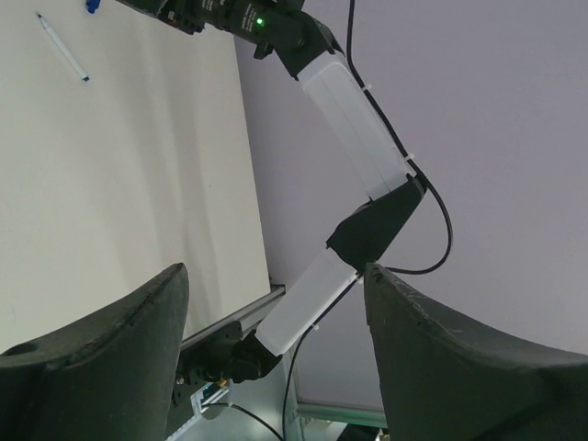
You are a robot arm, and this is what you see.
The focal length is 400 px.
Input: Checking: how far is the surface at (x=379, y=345) from the surface at (x=305, y=408)?
Output: As the crow flies, the surface at (x=379, y=345) to the surface at (x=305, y=408) is 91.8 centimetres.
Input: Which is further into the scene, the surface at (x=27, y=357) or the surface at (x=305, y=408)?
Output: Of the surface at (x=27, y=357) and the surface at (x=305, y=408), the one farther from the camera is the surface at (x=305, y=408).
Input: For the surface at (x=379, y=345) and the surface at (x=45, y=239), which is farther from the camera?
Output: Comparing the surface at (x=45, y=239) and the surface at (x=379, y=345), the more distant object is the surface at (x=45, y=239).
Input: Let me know the depth of the surface at (x=461, y=392).
Output: The image puts the surface at (x=461, y=392) at a depth of 6.9 centimetres.
Input: Pick the farther one: the surface at (x=170, y=82) or the surface at (x=37, y=156).
Output: Ranking the surface at (x=170, y=82) and the surface at (x=37, y=156) by depth, the farther comes out as the surface at (x=170, y=82).
Input: Give the 3D distance separating the surface at (x=27, y=357) and the surface at (x=170, y=82).
Output: As the crow flies, the surface at (x=27, y=357) to the surface at (x=170, y=82) is 68.4 centimetres.
Input: How long would a straight line from the surface at (x=37, y=156) to the surface at (x=45, y=239) be?
Output: The surface at (x=45, y=239) lies at a distance from the surface at (x=37, y=156) of about 9.6 centimetres.
